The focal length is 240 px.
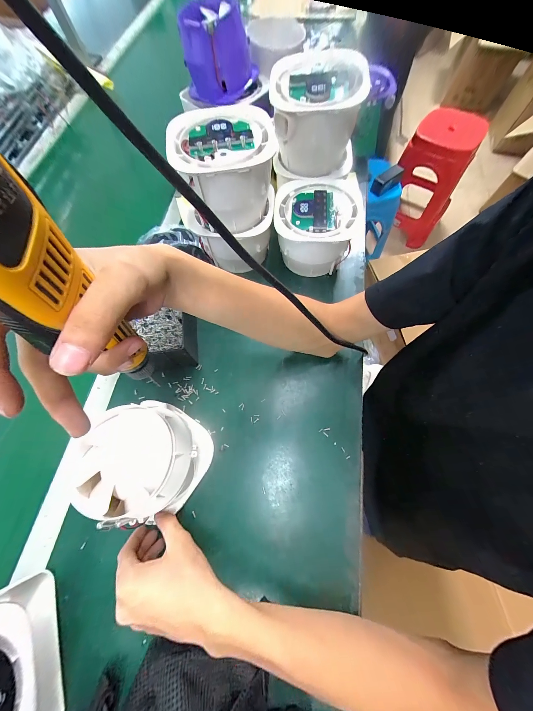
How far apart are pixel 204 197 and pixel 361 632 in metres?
0.523

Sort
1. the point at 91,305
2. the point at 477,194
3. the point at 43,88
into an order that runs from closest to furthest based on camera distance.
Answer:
1. the point at 91,305
2. the point at 43,88
3. the point at 477,194

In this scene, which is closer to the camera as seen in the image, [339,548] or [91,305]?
[91,305]

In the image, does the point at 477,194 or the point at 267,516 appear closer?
the point at 267,516

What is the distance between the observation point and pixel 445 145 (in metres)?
1.109

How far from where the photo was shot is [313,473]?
1.082 ft

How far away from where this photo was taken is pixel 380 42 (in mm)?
491

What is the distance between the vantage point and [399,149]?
6.401 feet

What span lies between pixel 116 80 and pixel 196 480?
39.50 inches

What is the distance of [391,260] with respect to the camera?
1034 mm

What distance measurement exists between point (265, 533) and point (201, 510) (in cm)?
9.0

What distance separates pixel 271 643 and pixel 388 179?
127.9 cm

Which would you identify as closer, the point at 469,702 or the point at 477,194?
the point at 469,702

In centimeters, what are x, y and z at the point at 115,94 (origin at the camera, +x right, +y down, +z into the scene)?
(-43.1, -74.5, 67.3)

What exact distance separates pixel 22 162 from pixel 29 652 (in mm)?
974

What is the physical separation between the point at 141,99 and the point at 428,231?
1.463 m

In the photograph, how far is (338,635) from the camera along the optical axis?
227 millimetres

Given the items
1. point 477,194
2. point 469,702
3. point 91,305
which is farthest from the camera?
point 477,194

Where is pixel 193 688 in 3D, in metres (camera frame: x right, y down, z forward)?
(-0.073, 0.332, 0.235)

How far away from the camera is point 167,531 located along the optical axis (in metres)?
0.273

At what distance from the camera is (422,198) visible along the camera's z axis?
1.614m

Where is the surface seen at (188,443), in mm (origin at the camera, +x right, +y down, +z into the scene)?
(-97, 109, 292)

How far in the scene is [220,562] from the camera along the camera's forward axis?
299 millimetres
